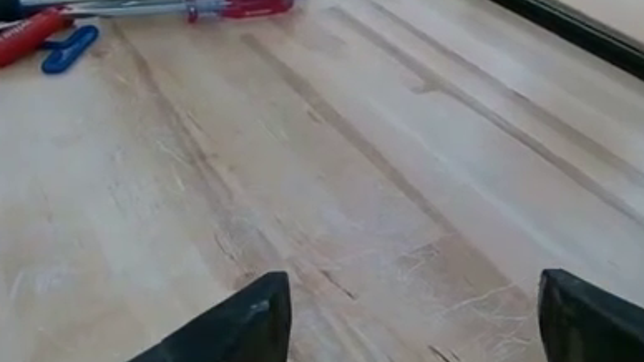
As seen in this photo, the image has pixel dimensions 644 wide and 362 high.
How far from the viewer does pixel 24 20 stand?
470 mm

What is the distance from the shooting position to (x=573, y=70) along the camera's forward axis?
0.502 m

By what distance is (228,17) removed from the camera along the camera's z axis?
0.537m

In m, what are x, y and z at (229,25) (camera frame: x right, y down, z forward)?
(-0.085, -0.146, 0.522)

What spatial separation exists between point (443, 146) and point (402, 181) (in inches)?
2.17

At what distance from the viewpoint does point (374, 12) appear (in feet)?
1.881

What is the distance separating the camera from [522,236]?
0.320m

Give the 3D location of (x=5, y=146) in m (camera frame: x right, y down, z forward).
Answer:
(-0.199, -0.021, 0.361)

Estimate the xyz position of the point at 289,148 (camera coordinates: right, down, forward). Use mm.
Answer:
(-21, -22, 376)

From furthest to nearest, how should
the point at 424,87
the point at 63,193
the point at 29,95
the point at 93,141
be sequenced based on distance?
the point at 424,87 → the point at 29,95 → the point at 93,141 → the point at 63,193

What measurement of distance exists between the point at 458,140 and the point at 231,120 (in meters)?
0.168

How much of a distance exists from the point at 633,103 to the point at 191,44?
395mm

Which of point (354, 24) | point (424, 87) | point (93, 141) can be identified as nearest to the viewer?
point (93, 141)

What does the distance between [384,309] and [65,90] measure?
11.61 inches

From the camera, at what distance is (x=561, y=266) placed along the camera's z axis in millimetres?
301

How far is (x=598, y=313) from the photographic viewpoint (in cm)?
8.2

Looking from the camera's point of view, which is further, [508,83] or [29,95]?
[508,83]

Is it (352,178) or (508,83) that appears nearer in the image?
(352,178)

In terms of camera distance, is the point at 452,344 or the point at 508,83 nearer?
the point at 452,344

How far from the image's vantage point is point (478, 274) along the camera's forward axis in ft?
0.966

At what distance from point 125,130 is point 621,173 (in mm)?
353

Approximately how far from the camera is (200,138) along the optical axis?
381 mm

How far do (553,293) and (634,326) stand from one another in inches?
0.93
